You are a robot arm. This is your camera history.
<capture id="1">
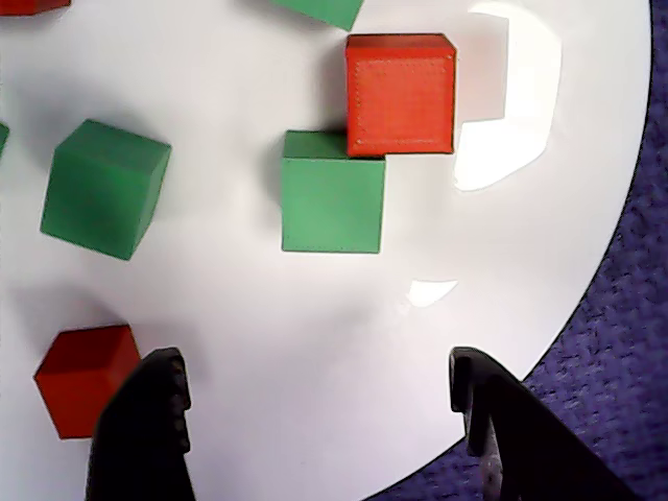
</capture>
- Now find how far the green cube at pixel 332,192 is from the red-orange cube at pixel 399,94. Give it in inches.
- 1.0 inches
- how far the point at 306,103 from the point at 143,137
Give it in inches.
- 1.6 inches
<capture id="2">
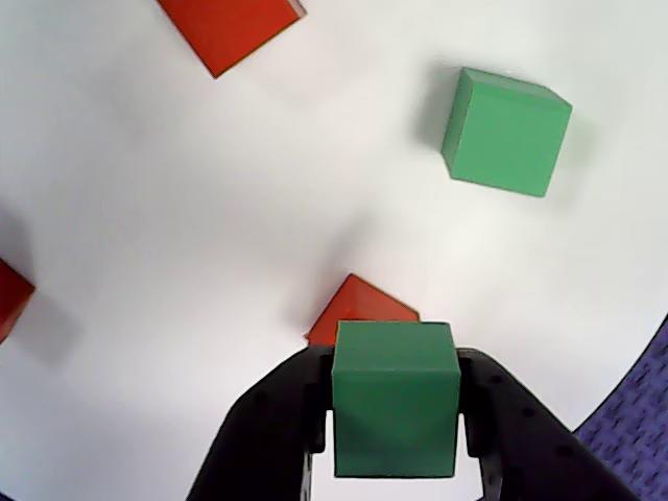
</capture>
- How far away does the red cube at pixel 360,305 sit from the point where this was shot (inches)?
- 5.8 inches
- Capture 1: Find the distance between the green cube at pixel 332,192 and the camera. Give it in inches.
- 4.6 inches
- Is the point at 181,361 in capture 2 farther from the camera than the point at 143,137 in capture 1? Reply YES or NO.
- YES
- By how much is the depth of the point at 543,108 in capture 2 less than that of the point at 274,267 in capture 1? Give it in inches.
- 0.9 inches
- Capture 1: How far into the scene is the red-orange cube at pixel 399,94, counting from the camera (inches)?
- 4.3 inches
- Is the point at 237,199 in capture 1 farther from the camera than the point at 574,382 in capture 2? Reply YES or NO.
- NO
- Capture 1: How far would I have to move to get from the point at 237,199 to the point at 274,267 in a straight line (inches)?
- 0.8 inches
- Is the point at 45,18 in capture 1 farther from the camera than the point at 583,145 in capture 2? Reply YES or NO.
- NO
